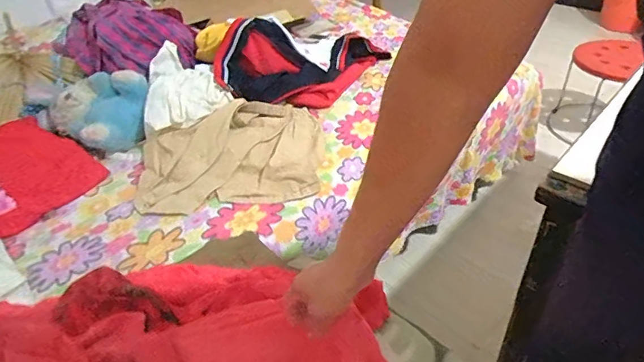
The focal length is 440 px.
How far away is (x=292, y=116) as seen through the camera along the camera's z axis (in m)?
1.05

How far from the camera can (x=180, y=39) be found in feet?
3.75

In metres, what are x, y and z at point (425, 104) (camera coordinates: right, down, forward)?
(0.076, -0.056, 0.327)

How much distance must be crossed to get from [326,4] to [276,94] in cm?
69.0

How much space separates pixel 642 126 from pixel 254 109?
0.75m

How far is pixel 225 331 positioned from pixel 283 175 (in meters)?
0.38

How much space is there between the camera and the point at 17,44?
3.771 ft

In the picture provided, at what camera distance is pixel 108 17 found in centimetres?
107.2

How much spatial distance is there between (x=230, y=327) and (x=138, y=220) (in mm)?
370

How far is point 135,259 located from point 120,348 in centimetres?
29.0

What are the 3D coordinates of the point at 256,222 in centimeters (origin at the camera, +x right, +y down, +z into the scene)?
(-11.8, 7.4, 80.0)

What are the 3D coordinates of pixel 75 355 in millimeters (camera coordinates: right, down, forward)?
(-235, 166, 423)

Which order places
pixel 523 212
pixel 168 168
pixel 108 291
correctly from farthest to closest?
1. pixel 523 212
2. pixel 168 168
3. pixel 108 291

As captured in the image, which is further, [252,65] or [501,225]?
[501,225]

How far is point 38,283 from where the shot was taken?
2.354 feet

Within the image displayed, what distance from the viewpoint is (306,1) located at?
5.266 feet

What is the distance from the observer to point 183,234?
78.8 cm

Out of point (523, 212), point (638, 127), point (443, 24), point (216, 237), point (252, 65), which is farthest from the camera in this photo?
point (523, 212)

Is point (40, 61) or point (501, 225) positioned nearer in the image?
point (40, 61)

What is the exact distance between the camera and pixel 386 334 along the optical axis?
611 millimetres

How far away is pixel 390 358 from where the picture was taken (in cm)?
58.5

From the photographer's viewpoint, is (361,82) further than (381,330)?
Yes

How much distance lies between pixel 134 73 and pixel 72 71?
22.0 centimetres
